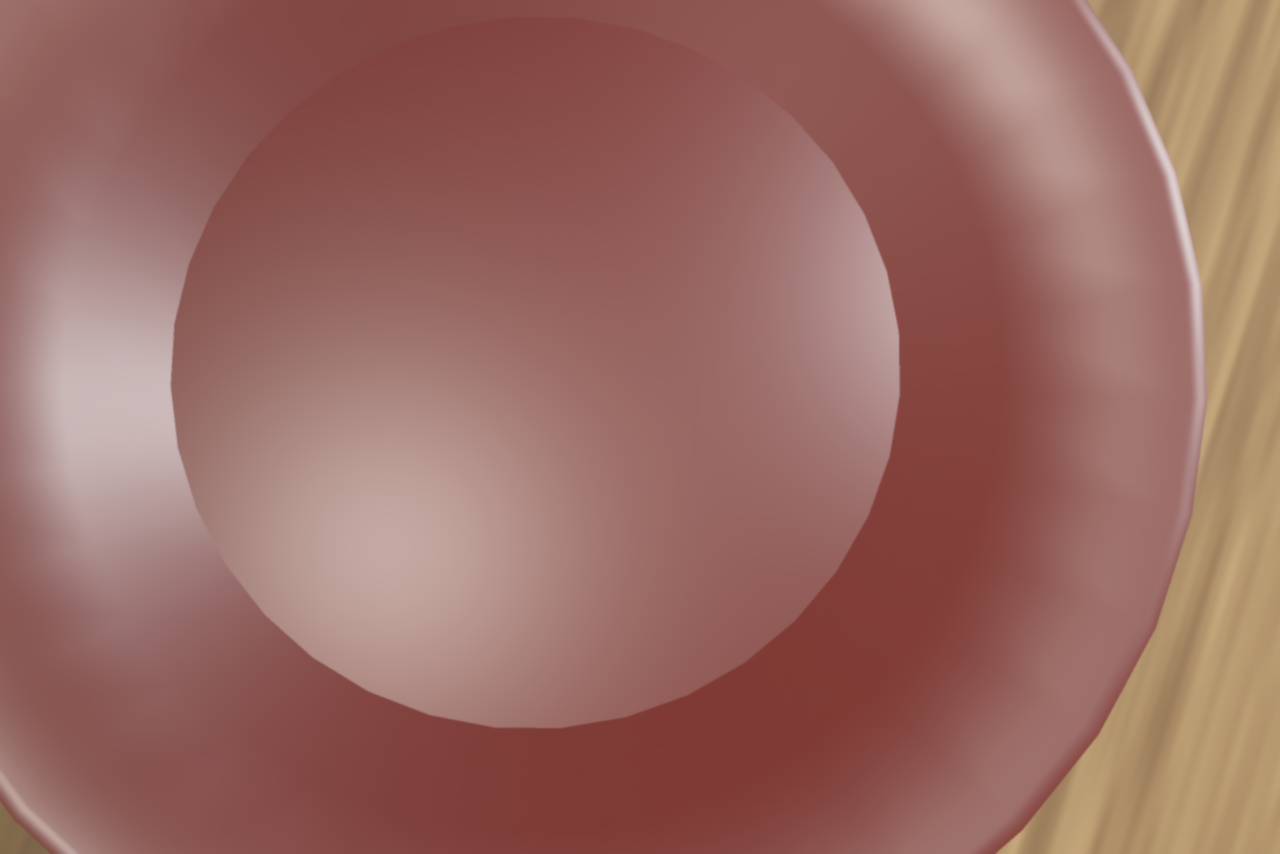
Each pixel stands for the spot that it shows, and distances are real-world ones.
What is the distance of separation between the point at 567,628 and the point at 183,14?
126 mm

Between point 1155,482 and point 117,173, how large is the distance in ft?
0.598

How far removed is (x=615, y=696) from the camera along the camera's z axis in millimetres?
293

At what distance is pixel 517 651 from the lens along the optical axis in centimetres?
29.4

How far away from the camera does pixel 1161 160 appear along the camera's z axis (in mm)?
291

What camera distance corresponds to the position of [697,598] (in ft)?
0.970

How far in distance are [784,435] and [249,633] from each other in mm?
96

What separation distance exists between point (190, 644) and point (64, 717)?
2.3cm

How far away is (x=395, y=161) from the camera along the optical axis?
0.310m

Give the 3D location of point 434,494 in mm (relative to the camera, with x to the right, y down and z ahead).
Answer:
(-35, 12, 299)

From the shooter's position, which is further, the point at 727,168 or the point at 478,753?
the point at 727,168

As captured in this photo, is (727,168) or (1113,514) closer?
(1113,514)

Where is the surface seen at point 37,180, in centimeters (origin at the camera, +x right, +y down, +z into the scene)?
(-10.2, -4.2, 29.8)

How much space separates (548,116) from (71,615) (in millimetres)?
118

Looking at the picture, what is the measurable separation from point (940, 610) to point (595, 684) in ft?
0.192

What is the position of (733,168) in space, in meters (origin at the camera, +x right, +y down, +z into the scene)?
(0.017, -0.046, 0.310)

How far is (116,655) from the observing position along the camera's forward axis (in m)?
0.285

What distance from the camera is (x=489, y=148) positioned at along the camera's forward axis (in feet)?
1.018

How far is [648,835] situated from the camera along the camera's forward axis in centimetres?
28.1

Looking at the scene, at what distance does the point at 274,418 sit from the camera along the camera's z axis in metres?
0.301
